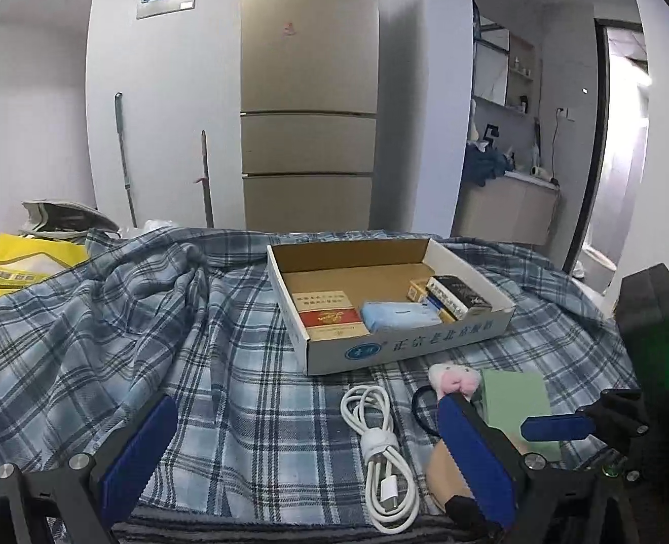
Which one is farther, camera-wise: pixel <247, 279> or pixel <467, 204>? Format: JSON
=> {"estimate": "pixel <467, 204>"}
In this picture, how far from the camera is pixel <508, 171> in m? Format: JSON
=> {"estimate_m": 1.42}
i need the depth for pixel <416, 468>
In m, please. Format: JSON
=> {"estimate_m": 0.17}
I'd like to know the distance between pixel <152, 291> and pixel <247, 279>. In m, please. Format: JSON
=> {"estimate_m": 0.12}
